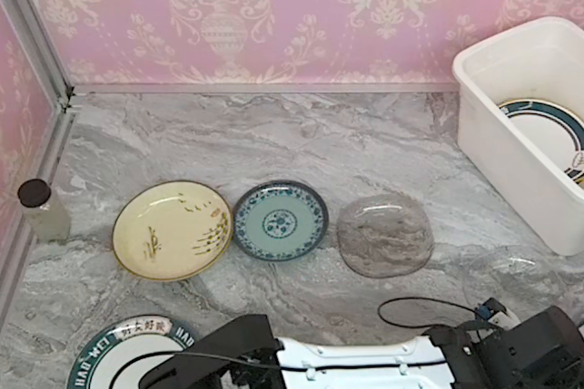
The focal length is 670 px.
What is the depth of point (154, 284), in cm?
99.2
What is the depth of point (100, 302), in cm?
97.3
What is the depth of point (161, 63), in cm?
123.3
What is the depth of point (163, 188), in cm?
106.6
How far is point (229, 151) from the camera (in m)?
1.150
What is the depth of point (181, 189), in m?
1.065
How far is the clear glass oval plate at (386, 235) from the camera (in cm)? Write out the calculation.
Endpoints: (337, 235), (436, 235)
Real size ≈ 15.3 cm
Apparent size = 436 - 337 = 99 px
Depth = focal length × real size / apparent size = 670 × 15.3 / 99 = 103.5 cm
